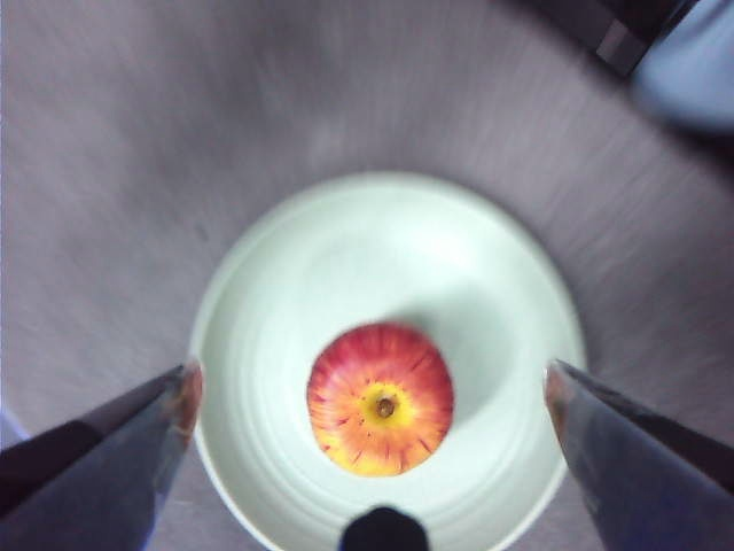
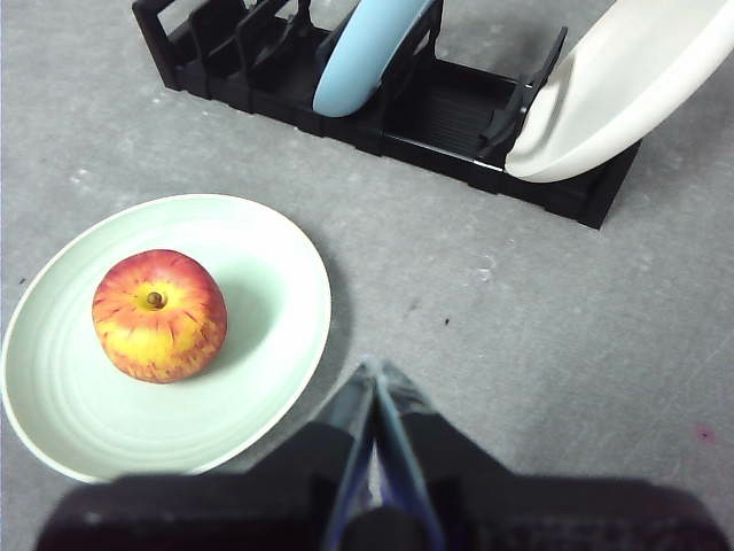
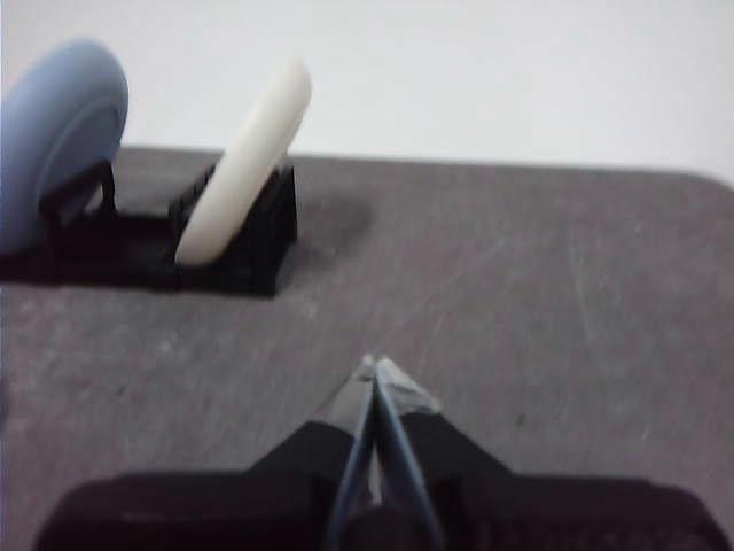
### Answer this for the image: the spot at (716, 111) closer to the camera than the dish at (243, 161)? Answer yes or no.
No.

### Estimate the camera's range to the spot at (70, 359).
354 millimetres.

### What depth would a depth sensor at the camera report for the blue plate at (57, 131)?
375 millimetres.

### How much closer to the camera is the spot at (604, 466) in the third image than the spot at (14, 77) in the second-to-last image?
206 millimetres.

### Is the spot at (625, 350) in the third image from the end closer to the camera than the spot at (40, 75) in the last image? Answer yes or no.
Yes.

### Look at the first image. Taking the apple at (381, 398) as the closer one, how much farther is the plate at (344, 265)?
67 millimetres.

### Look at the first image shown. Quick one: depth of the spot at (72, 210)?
310 millimetres.

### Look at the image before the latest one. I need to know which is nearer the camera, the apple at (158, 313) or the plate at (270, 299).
The apple.

